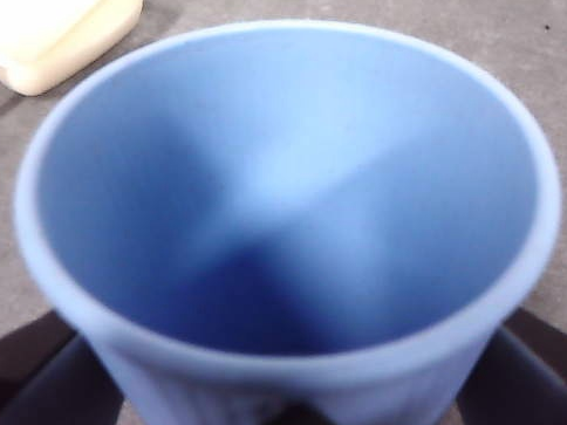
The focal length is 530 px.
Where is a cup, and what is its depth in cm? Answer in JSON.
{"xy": [277, 214], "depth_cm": 12.8}
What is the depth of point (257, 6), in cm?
29.9
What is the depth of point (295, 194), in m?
0.126
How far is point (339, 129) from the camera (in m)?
0.115
